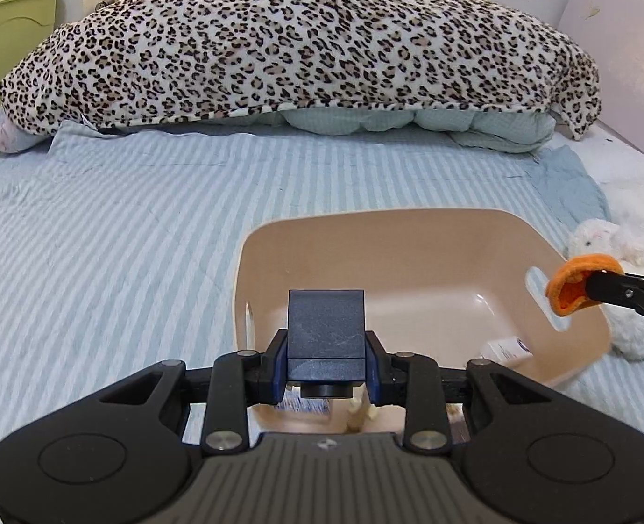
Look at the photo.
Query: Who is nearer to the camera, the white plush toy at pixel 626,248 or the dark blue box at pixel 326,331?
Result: dark blue box
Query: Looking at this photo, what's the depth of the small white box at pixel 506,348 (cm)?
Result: 34.3
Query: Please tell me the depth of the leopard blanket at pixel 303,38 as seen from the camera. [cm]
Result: 57.0
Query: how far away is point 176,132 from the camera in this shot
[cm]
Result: 68.1
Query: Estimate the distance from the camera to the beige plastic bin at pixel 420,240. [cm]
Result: 34.8
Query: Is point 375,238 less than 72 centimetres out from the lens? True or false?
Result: True
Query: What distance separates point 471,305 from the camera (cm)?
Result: 39.1
